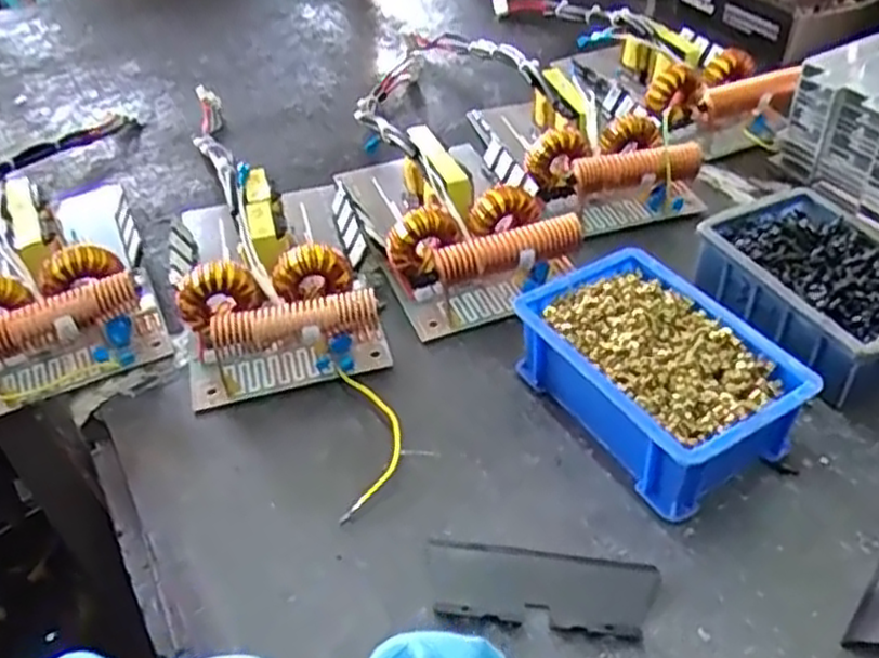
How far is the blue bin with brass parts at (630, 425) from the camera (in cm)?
45.9
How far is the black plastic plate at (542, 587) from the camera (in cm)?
38.6
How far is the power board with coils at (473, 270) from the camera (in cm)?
58.5
